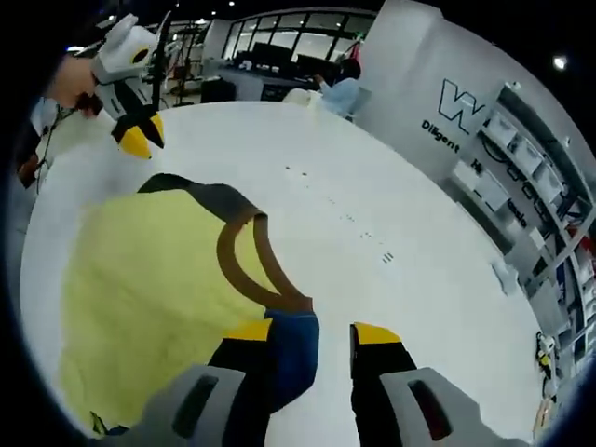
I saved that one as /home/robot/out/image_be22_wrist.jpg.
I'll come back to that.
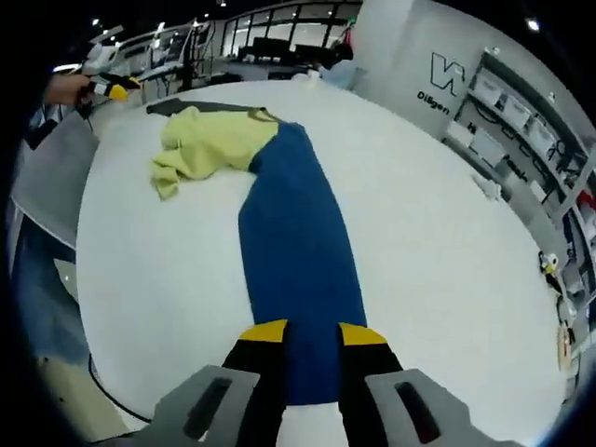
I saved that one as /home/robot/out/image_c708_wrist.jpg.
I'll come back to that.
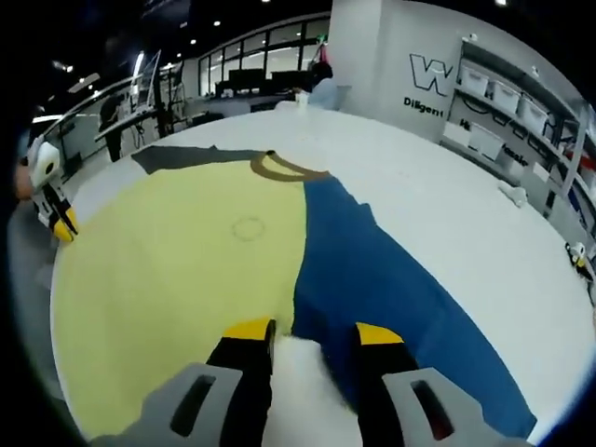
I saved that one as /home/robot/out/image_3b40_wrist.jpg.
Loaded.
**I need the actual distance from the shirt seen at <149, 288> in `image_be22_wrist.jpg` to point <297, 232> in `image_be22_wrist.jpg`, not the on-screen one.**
18.7 cm.

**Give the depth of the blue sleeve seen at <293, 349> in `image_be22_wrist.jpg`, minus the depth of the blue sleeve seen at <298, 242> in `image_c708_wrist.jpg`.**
-3.6 cm.

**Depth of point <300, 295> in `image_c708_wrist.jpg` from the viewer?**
15.1 cm.

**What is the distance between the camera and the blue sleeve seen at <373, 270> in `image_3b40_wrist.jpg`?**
15.9 cm.

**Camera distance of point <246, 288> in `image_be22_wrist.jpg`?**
17.5 cm.

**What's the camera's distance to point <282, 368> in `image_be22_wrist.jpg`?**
13.1 cm.

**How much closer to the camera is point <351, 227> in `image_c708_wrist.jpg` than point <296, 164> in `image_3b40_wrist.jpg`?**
7.9 cm.

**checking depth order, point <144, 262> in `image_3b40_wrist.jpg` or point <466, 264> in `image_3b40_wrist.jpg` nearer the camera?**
Point <144, 262> in `image_3b40_wrist.jpg`.

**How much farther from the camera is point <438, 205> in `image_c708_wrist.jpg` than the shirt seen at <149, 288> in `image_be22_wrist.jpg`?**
18.1 cm.

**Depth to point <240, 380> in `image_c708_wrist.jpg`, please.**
5.4 cm.

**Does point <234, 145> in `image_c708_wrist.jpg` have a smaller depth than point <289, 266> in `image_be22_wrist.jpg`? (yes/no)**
No.

